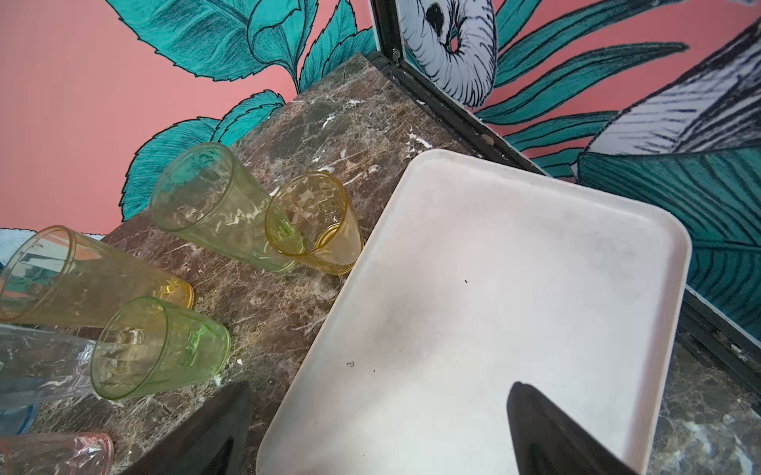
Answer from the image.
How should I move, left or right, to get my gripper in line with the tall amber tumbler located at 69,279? Left
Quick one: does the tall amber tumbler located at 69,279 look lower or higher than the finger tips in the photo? Higher
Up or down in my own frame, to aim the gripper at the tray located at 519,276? Down
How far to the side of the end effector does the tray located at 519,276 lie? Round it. 6 inches to the right
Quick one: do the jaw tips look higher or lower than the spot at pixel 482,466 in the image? Higher
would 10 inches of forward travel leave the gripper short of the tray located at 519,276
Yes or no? No
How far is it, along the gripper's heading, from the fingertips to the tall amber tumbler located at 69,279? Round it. Approx. 5 inches
